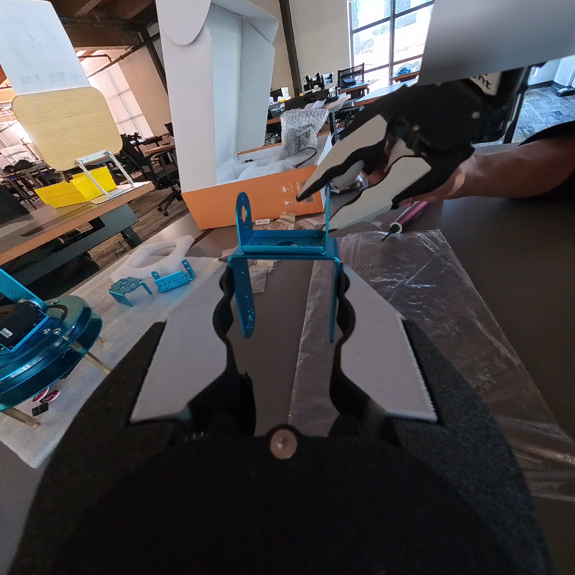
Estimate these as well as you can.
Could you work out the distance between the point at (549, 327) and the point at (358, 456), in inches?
Approximately 9.9 in.
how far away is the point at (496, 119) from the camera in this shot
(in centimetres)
Approximately 163.5 cm.
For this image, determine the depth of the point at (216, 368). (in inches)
Approximately 2.8 in.
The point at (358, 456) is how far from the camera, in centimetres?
Approximately 5.0 cm.
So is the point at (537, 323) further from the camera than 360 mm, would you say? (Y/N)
N.
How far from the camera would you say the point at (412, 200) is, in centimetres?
Approximately 26.7 cm.
